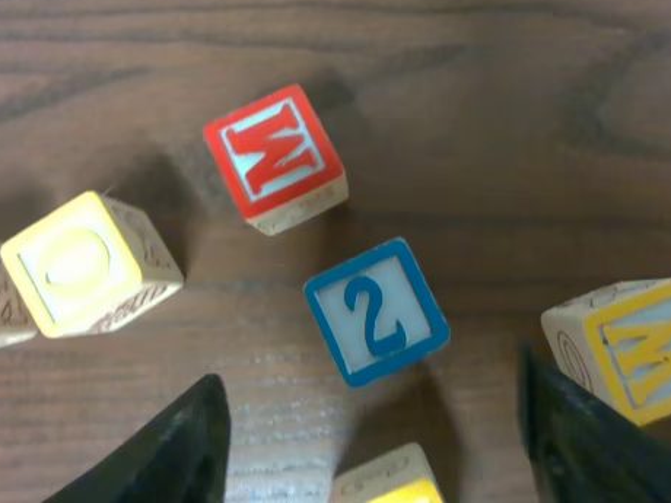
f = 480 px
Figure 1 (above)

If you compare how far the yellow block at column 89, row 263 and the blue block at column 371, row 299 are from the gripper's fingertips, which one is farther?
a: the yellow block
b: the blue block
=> a
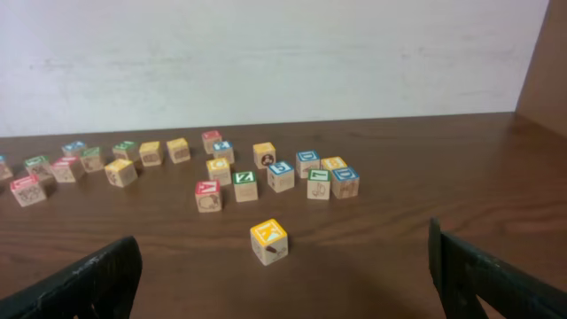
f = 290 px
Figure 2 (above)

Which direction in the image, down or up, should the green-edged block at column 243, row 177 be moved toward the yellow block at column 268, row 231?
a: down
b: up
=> a
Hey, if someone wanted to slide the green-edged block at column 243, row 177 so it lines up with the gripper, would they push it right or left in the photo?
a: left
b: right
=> b
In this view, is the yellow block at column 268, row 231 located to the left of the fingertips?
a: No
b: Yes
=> b
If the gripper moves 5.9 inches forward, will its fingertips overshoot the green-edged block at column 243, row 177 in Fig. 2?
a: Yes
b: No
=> b
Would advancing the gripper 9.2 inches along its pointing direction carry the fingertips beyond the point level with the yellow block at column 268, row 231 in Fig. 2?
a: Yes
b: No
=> a
